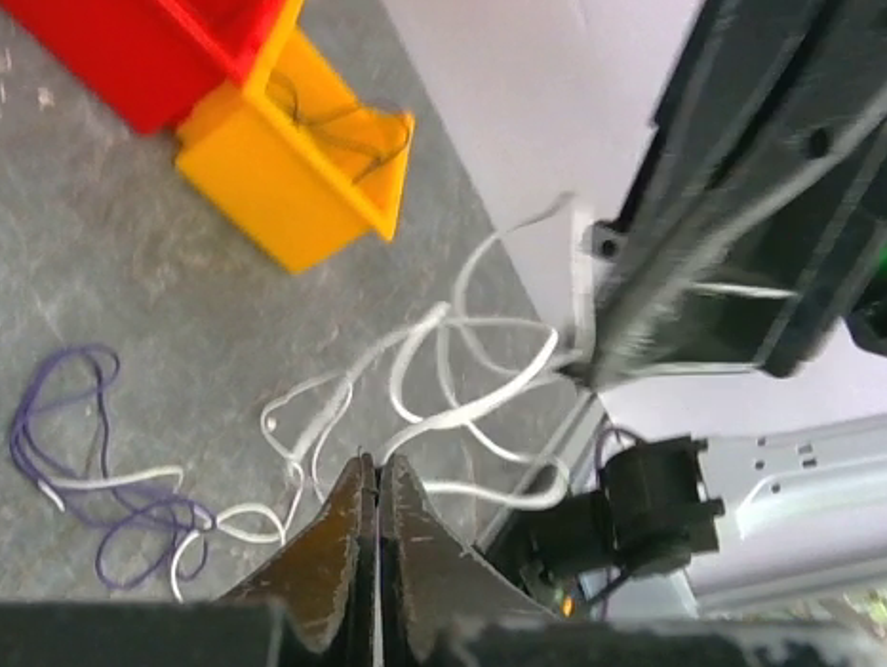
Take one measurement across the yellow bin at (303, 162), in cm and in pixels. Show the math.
Actual size ≈ 11.6 cm
Opposite edges: (246, 83), (396, 218)
Apparent size = √((396 - 246)² + (218 - 83)²) = 202 px
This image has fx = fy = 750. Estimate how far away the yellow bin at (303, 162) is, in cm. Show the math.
Distance = focal length · actual size / apparent size = 750 · 11.6 / 202 = 43.1 cm
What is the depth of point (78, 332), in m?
0.339
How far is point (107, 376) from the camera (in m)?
0.343
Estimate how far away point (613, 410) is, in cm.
87.6
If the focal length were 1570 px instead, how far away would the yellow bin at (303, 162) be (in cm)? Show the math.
Distance = focal length · actual size / apparent size = 1570 · 11.6 / 202 = 90.2 cm
